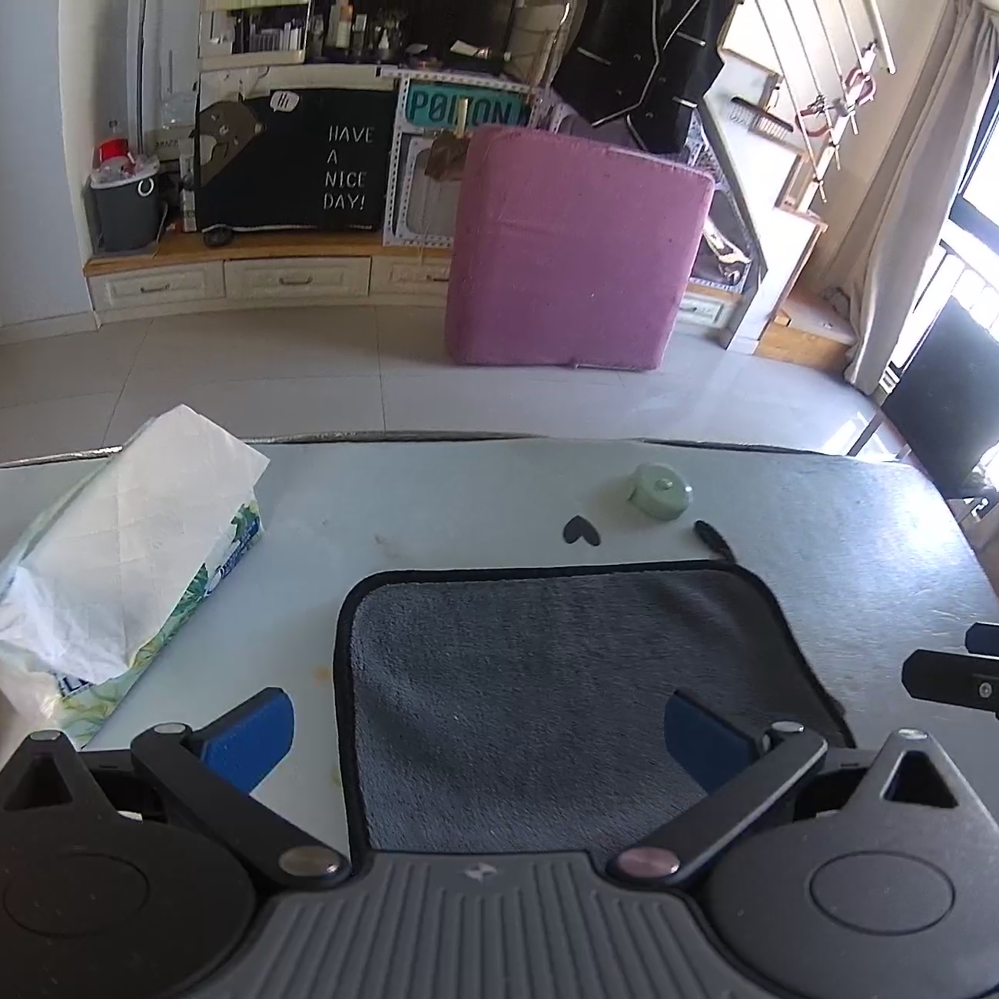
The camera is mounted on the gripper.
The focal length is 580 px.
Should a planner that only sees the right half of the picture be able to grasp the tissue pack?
No.
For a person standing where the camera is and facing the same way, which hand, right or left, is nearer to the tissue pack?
Left.
